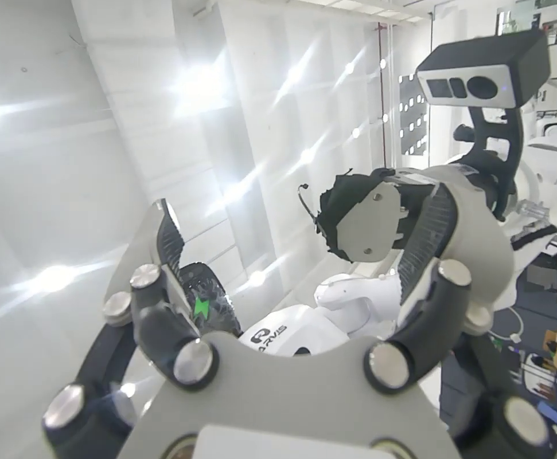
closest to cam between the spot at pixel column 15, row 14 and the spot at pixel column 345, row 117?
The spot at pixel column 15, row 14.
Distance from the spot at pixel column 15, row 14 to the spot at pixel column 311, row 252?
6.24 m.
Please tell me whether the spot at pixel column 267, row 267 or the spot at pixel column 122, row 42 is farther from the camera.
The spot at pixel column 267, row 267.
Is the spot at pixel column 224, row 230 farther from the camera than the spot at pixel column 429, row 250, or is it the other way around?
The spot at pixel column 224, row 230.
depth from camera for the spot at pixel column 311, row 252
6.50 m.
